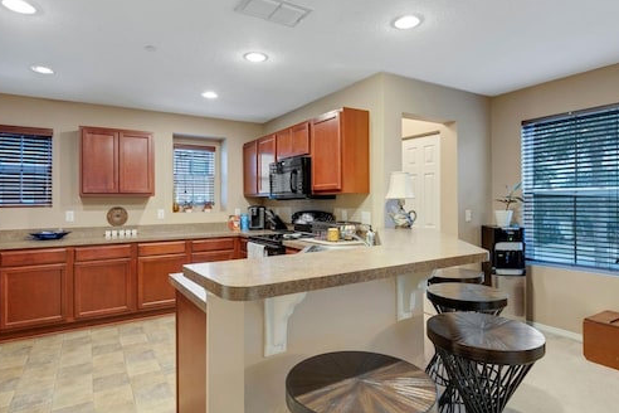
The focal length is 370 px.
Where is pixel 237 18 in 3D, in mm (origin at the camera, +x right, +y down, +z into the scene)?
(-468, -1215, 2361)

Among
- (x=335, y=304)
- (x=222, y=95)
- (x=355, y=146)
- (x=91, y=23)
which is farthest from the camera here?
(x=222, y=95)

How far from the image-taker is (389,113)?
3.39 meters

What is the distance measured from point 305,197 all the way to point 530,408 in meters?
2.60

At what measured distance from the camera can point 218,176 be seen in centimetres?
544

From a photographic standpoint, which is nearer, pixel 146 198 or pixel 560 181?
pixel 560 181

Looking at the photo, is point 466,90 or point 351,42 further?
point 466,90

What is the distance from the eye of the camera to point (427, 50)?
2.89 metres

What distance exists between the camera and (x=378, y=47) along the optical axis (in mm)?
2815

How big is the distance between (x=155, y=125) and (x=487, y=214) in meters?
4.19

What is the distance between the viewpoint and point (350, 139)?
11.3 feet

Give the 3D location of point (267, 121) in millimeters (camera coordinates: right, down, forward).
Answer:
(-627, -1260, 5455)

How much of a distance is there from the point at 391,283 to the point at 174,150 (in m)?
4.13

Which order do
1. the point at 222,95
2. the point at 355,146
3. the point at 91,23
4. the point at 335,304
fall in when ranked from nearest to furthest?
the point at 335,304 → the point at 91,23 → the point at 355,146 → the point at 222,95

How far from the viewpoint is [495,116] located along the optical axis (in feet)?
13.7

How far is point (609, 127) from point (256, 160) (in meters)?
3.78

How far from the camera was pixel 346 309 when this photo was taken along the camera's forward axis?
5.25ft

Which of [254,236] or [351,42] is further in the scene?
[254,236]

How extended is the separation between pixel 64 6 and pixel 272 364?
2.37 m

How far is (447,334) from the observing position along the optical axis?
5.15 feet

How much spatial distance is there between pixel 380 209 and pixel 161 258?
253cm

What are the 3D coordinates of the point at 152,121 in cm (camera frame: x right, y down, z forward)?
(-202, -110, 473)

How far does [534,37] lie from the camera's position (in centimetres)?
268
